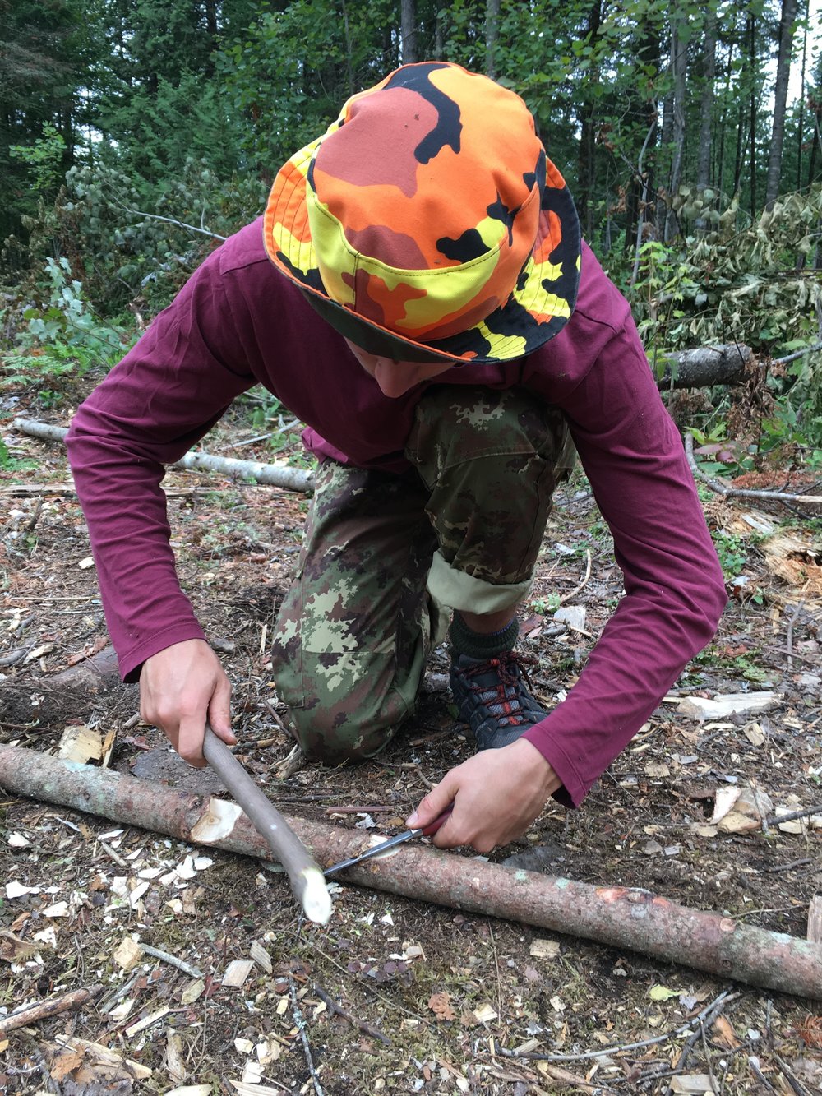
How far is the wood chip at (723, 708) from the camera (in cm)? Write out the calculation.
Opposite edges: (676, 710), (781, 702)
Actual size: about 30.1 cm
Size in the image = sqrt((781 - 676)^2 + (710 - 702)^2) = 105 px
Focal length: about 750 px
Distance from the camera = focal length * actual size / size in the image = 750 * 30.1 / 105 = 215.0 cm
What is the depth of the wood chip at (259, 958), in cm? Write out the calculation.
Opposite edges: (250, 944), (273, 970)
Actual size: about 6.5 cm
Size in the image = sqrt((273 - 250)^2 + (970 - 944)^2) = 35 px
Distance from the camera = focal length * actual size / size in the image = 750 * 6.5 / 35 = 139.3 cm
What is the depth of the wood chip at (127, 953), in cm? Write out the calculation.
Opposite edges: (137, 942), (117, 966)
Actual size: about 5.8 cm
Size in the image = sqrt((137 - 117)^2 + (966 - 942)^2) = 31 px
Distance from the camera = focal length * actual size / size in the image = 750 * 5.8 / 31 = 140.3 cm
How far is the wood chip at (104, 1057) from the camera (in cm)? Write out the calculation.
Opposite edges: (55, 1036), (142, 1079)
Actual size: about 16.2 cm
Size in the image = sqrt((142 - 55)^2 + (1079 - 1036)^2) = 97 px
Distance from the camera = focal length * actual size / size in the image = 750 * 16.2 / 97 = 125.3 cm
